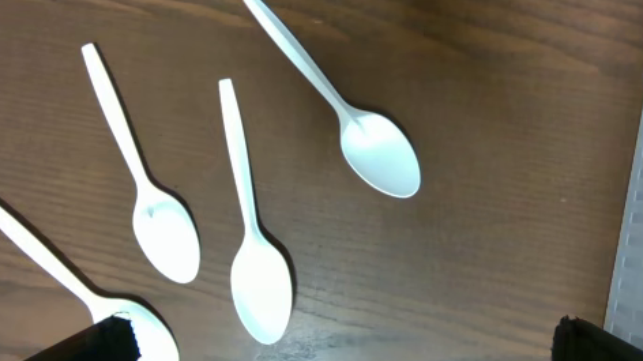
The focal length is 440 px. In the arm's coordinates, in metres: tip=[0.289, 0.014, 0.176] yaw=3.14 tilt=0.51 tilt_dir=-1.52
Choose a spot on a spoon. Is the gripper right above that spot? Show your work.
Spoon: pixel (378, 149)
Spot straight below the gripper: (345, 255)
Offset right in the picture ≈ 0.020 m
Offset up in the picture ≈ 0.066 m
Picture right, in the arm's axes = (cos(yaw), sin(yaw)) = (cos(3.14), sin(3.14)) = (-1.000, 0.002)
Picture up, in the arm's axes = (-sin(yaw), cos(yaw)) = (-0.002, -1.000)
Move = offset right × picture right + offset up × picture up = 0.020 × (-1.000, 0.002) + 0.066 × (-0.002, -1.000) = (-0.020, -0.066) m
Goal = tip + move = (0.289, 0.014) + (-0.020, -0.066) = (0.269, -0.052) m
Length of the move = √((-0.020)² + (-0.066)²) = 0.069 m
Lined up (within 0.02 m)? 0.069 ≥ 0.02, so no
